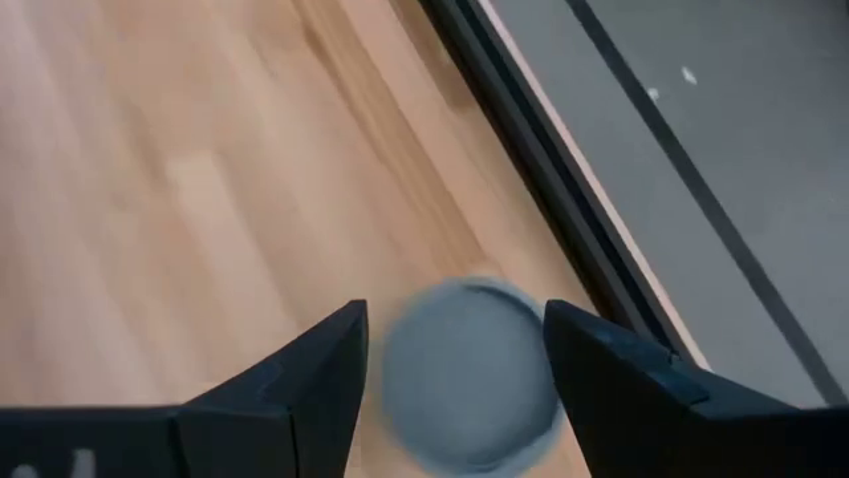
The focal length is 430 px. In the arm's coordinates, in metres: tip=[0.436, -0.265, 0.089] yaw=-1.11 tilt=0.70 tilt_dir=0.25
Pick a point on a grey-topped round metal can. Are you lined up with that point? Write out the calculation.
Grey-topped round metal can: at (467, 376)
Going straight down, the gripper lands at: (428, 334)
Error right in the image ≈ 0.014 m
Error up in the image ≈ -0.015 m
Image right, in the arm's axes = (cos(yaw), sin(yaw)) = (cos(-1.11), sin(-1.11)) = (0.445, -0.896)
Image up, in the arm's axes = (-sin(yaw), cos(yaw)) = (0.896, 0.445)
Move = error right · image right + error up · image up = 0.014 · (0.445, -0.896) + (-0.015) · (0.896, 0.445) = (-0.007, -0.019) m
Goal = tip + move = (0.436, -0.265) + (-0.007, -0.019) = (0.429, -0.284) m
Distance to move = √((-0.007)² + (-0.019)²) = 0.02025 m
Lined up (within 0.02 m)? 0.02025 ≥ 0.02, so no
